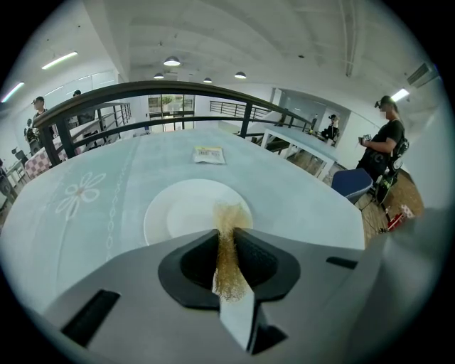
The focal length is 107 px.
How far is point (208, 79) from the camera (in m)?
4.448
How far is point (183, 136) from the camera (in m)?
0.415
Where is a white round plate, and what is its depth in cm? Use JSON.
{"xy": [187, 213], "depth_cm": 15.2}
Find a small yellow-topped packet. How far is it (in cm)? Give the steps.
Pixel: (210, 153)
Endpoints: (193, 154), (223, 155)
Apparent size = √((223 - 193)² + (155 - 154)²) = 30 px
True size ≈ 8.9 cm
Distance = focal length × true size / apparent size = 107 × 8.9 / 30 = 31.7 cm
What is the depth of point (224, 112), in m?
5.969
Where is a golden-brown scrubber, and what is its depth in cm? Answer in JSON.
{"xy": [229, 244], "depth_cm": 9.5}
